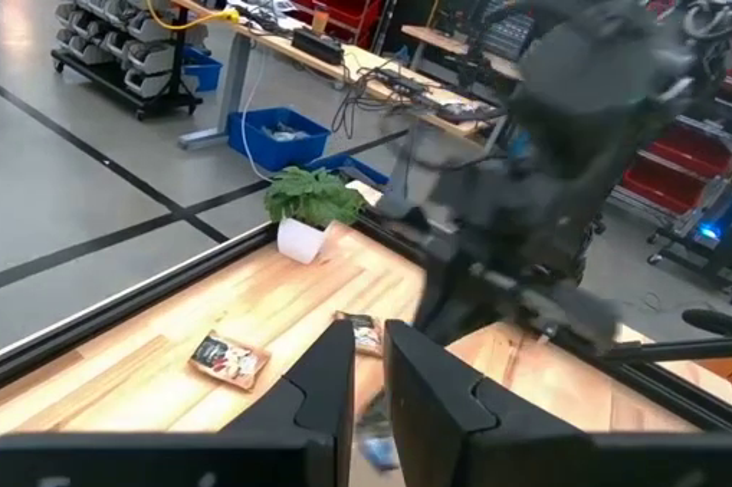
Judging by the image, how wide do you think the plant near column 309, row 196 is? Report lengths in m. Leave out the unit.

0.077

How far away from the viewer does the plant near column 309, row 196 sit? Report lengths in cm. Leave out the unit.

63.3

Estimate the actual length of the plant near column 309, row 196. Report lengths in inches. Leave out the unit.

5.3

